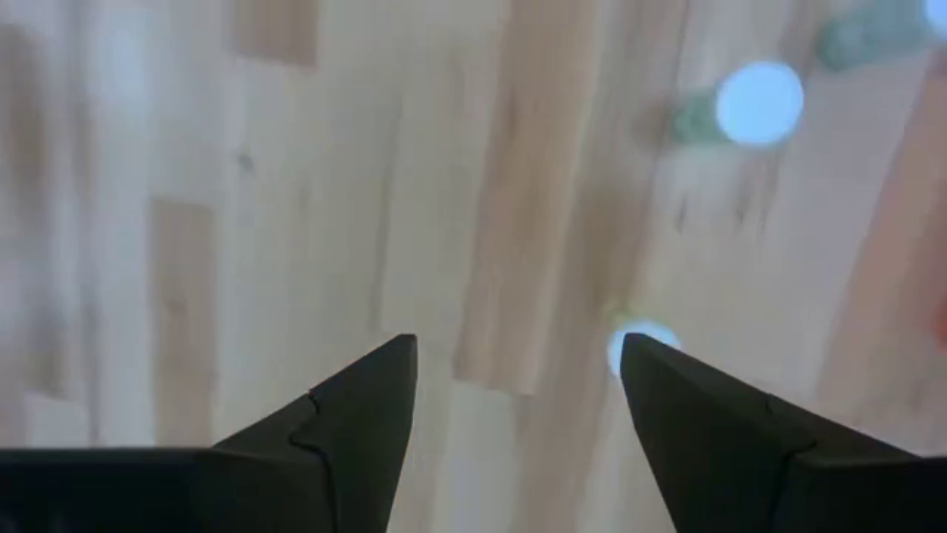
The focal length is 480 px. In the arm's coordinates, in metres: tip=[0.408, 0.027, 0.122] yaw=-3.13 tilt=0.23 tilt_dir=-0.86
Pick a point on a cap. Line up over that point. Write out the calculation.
Cap: pixel (759, 102)
Where the gripper would land: (536, 258)
Error right in the image ≈ 0.072 m
Error up in the image ≈ 0.062 m
Image right, in the arm's axes = (cos(yaw), sin(yaw)) = (cos(-3.13), sin(-3.13)) = (-1.000, -0.012)
Image up, in the arm's axes = (-sin(yaw), cos(yaw)) = (0.012, -1.000)
Move = error right × image right + error up × image up = 0.072 × (-1.000, -0.012) + 0.062 × (0.012, -1.000) = (-0.071, -0.063) m
New position = tip + move = (0.408, 0.027) + (-0.071, -0.063) = (0.337, -0.036) m
Length of the move = √((-0.071)² + (-0.063)²) = 0.095 m
Lined up before moving (within 0.02 m)? 0.095 ≥ 0.02, so no
